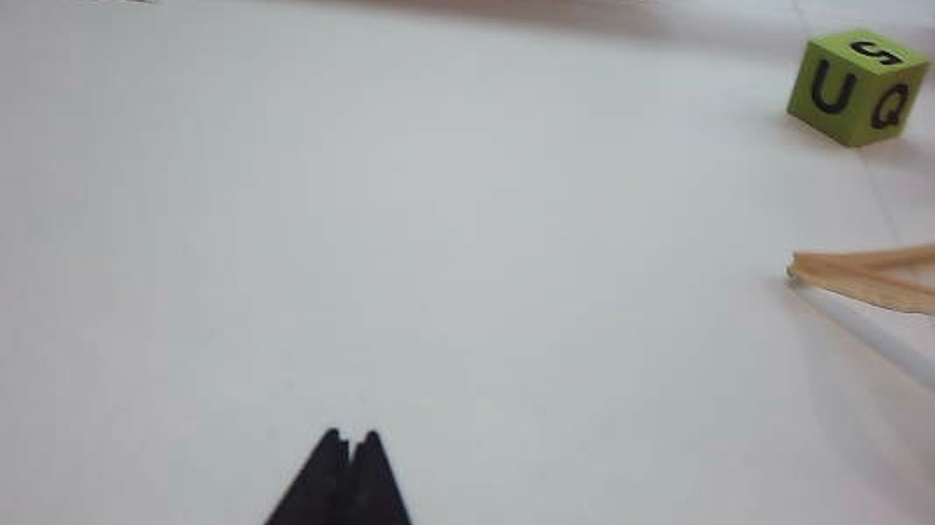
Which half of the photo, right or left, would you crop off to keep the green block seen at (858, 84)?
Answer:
left
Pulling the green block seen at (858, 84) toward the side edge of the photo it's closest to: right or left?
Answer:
right
